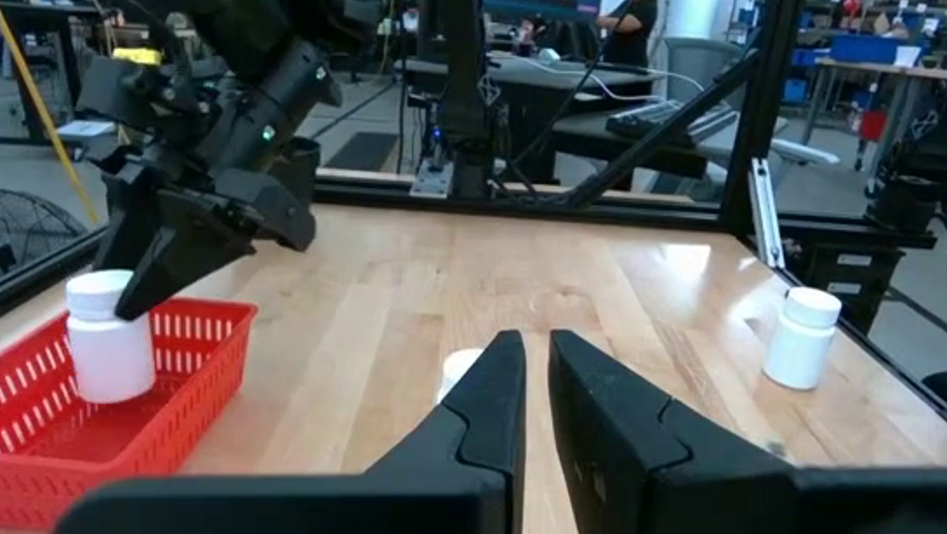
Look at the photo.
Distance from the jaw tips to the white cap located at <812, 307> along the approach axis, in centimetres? around 27.0 cm
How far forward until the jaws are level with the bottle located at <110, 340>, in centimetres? around 17.5 cm
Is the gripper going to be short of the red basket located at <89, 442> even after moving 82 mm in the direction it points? yes
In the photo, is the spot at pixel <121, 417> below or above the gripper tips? below
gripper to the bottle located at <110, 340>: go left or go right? left
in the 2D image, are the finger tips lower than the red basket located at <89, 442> no
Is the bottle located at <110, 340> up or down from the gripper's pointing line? down
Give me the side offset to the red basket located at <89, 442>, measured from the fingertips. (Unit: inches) 9.2 in to the left
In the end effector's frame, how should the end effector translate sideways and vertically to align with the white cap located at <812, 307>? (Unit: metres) 0.230 m to the right; 0.121 m down
